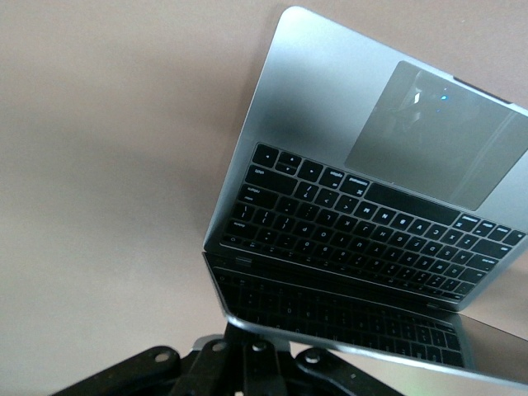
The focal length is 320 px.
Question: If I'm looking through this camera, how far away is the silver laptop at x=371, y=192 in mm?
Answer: 267

